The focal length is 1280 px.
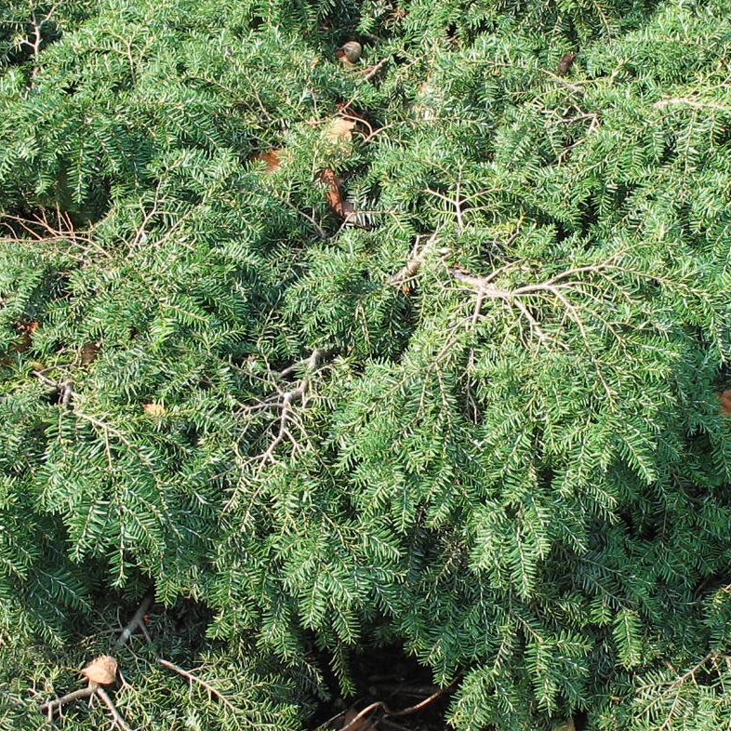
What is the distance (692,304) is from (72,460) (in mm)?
1190

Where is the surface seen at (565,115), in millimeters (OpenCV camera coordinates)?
(460, -574, 2901)

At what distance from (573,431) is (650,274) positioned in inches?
15.7

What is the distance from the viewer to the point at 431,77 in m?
3.00

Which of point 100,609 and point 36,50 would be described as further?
point 36,50

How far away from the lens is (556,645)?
249 cm

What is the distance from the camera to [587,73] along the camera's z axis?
3.03 metres

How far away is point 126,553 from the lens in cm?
250

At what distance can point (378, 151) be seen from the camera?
2808 mm

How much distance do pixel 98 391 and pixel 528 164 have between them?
104cm

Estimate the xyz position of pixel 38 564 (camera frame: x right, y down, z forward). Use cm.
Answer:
(-60, 36, 242)

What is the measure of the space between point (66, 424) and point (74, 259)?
0.41 m

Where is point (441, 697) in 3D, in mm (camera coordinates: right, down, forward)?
(170, 733, 2868)

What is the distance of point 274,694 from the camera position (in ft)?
8.36

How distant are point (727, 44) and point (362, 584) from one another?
154 centimetres

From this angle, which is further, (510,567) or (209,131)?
(209,131)

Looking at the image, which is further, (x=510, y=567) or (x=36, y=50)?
(x=36, y=50)

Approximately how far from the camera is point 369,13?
3237mm

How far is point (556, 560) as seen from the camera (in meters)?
2.47

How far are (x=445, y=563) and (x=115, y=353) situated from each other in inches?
28.9

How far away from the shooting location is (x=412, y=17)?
10.4 feet
